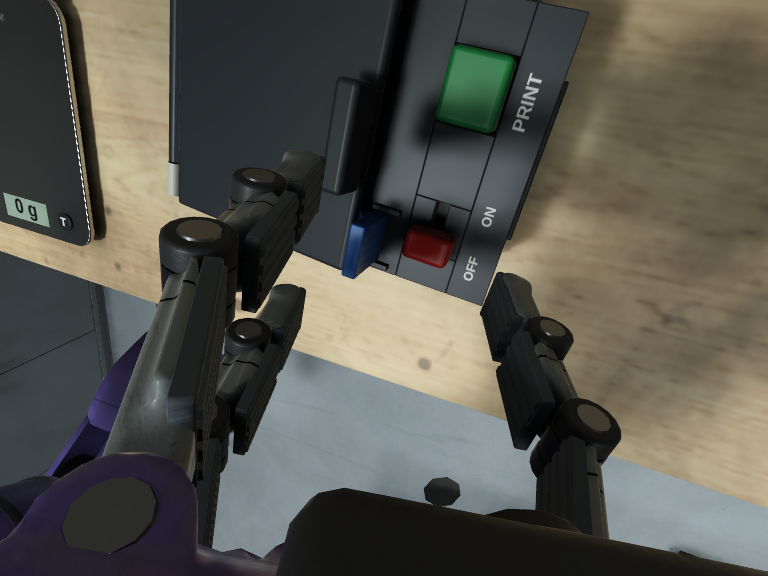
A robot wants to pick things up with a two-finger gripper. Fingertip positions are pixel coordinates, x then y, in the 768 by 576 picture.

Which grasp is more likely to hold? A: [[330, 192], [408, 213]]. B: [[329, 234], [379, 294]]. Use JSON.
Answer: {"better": "B", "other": "slips"}

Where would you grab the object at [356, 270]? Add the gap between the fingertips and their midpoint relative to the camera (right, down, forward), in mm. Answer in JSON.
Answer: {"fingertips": [[337, 236], [389, 256]], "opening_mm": 30, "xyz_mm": [-10, -21, 222]}

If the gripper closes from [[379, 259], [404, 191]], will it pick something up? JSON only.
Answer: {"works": false, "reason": "misses"}

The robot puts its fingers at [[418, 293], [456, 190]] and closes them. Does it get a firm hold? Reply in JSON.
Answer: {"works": true}

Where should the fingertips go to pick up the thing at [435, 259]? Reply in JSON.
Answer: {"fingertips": [[422, 275], [442, 208]]}

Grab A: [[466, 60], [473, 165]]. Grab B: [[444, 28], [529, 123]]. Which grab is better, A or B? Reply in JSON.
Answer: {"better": "B", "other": "finger_hits_object"}

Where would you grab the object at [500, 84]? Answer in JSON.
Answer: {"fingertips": [[424, 77], [530, 103]]}

